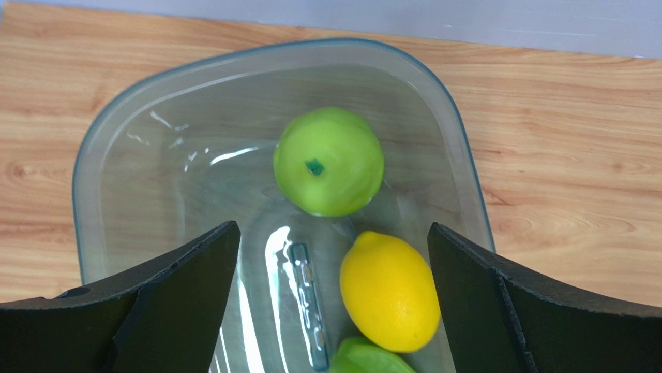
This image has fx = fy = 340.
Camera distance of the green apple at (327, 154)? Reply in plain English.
21 centimetres or so.

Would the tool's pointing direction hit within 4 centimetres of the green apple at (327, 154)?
yes

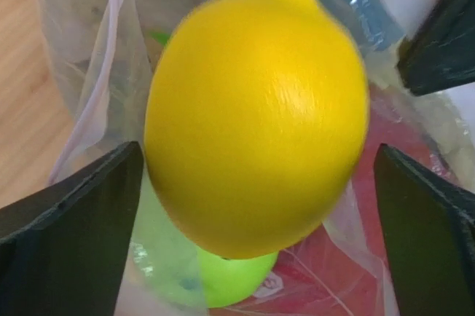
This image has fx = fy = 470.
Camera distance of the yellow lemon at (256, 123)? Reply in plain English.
12 centimetres or so.

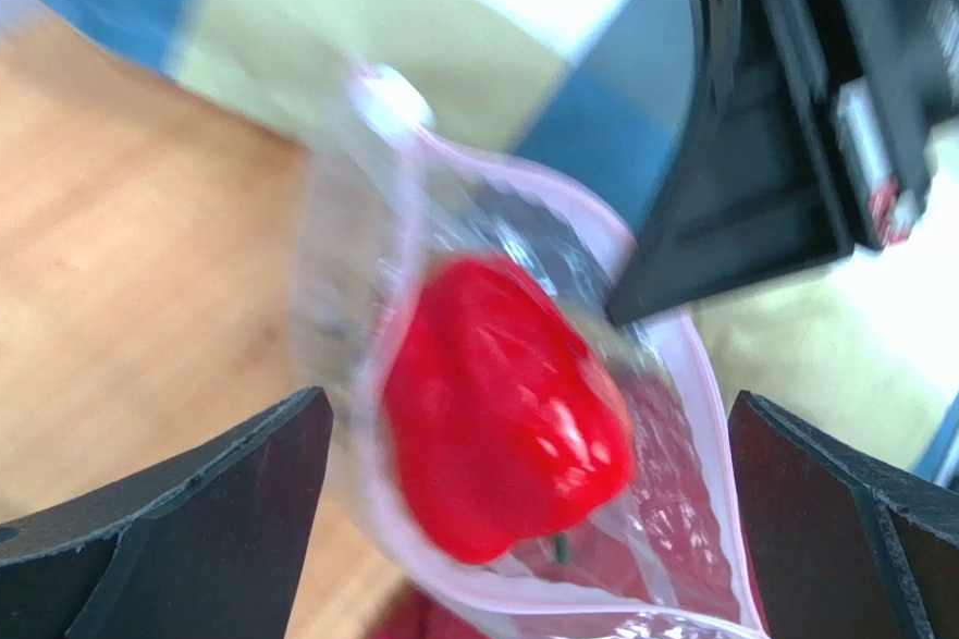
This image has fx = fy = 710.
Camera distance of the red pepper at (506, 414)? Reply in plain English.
20 centimetres or so.

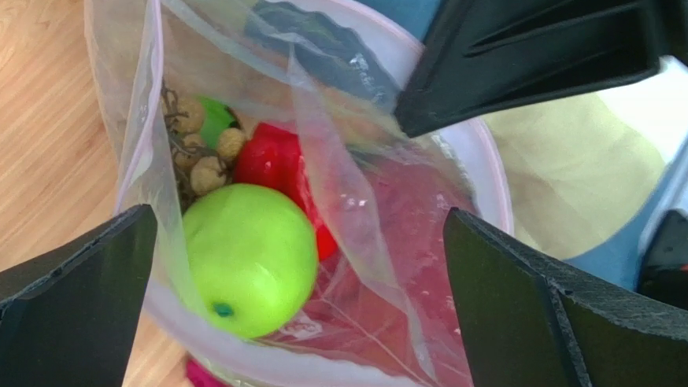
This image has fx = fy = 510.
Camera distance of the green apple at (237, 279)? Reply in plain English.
24 centimetres or so.

